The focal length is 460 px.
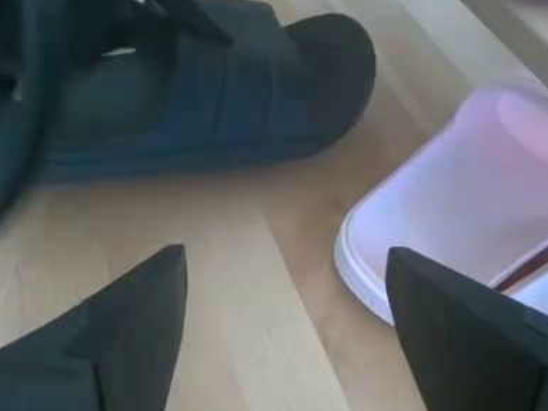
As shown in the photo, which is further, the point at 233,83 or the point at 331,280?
the point at 331,280

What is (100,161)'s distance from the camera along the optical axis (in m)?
0.23

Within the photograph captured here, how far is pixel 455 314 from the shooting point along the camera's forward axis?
0.257 ft

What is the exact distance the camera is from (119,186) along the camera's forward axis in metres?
0.29

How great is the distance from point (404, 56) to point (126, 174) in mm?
245

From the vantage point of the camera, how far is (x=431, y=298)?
0.09 metres

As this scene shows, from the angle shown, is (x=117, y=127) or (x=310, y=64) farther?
(x=310, y=64)

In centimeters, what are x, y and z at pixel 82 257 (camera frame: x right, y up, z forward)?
(-11.3, -3.0, 26.3)

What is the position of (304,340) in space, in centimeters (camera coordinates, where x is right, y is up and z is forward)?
(1.6, -7.2, 24.8)

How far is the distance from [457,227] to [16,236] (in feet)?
0.85

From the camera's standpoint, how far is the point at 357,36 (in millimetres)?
282

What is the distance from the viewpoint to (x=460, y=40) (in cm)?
38.0

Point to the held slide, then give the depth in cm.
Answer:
(137, 83), 22.0 cm

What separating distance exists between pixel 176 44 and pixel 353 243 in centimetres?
13.4

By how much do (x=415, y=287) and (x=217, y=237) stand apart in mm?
194

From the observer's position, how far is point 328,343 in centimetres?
24.8

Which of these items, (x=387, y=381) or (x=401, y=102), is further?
(x=401, y=102)

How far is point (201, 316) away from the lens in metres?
0.25
